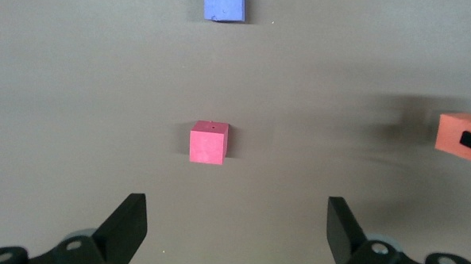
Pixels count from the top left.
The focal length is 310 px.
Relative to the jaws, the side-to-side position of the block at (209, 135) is 3 inches to the left.
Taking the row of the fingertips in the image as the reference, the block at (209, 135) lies above it.
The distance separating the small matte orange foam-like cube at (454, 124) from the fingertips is 18 inches.
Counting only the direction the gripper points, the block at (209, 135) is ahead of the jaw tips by 15 inches.
